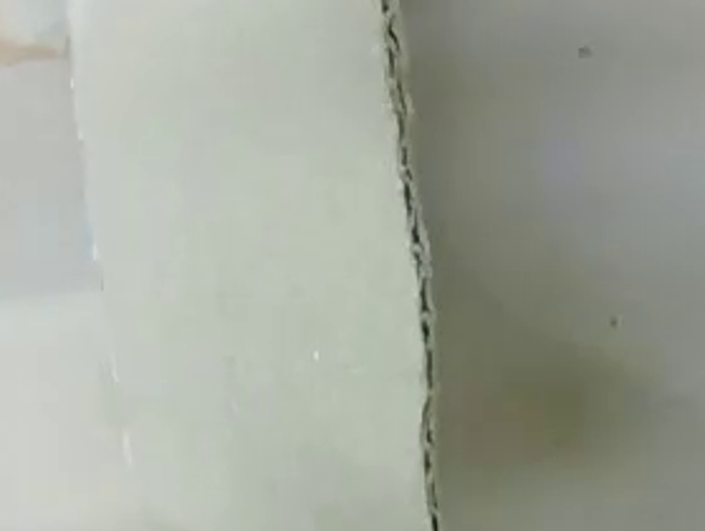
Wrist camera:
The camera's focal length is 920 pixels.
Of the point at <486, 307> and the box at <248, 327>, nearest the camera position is the box at <248, 327>.
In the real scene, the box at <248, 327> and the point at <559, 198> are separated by 0.175 metres, point to point.
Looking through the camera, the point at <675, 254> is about 0.273 metres away.
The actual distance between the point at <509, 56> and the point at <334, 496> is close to 0.196 metres.
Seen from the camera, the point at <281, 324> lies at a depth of 0.114 metres.
